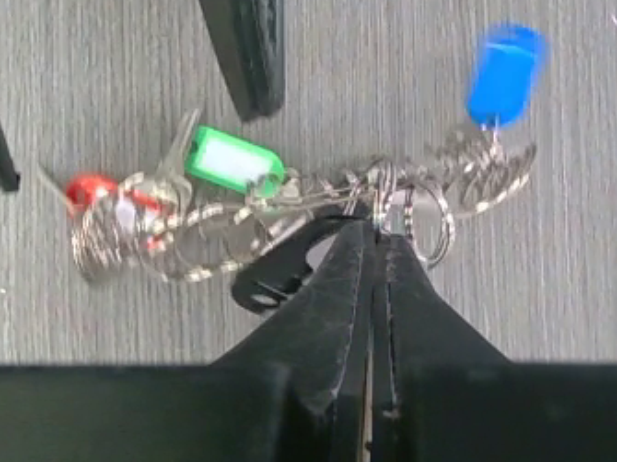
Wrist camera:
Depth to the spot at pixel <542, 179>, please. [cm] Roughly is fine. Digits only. 37
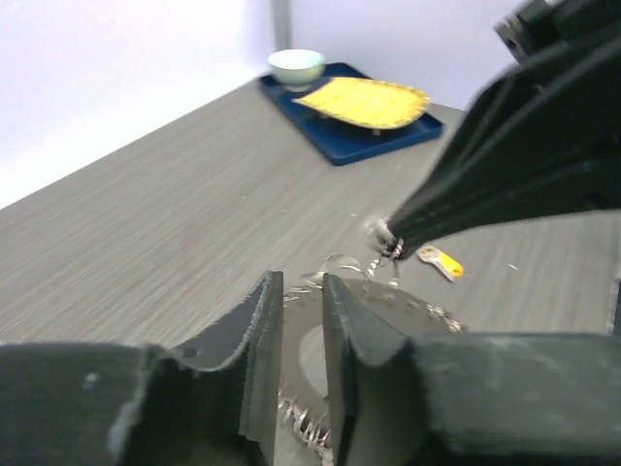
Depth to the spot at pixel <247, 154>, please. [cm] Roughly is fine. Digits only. 60
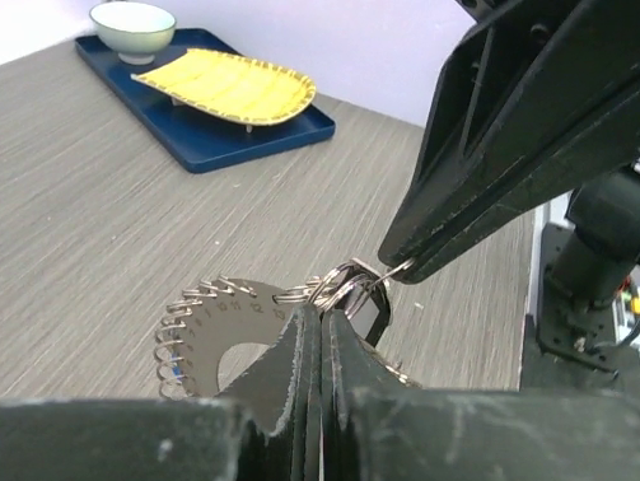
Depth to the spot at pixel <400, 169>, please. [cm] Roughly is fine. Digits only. 63
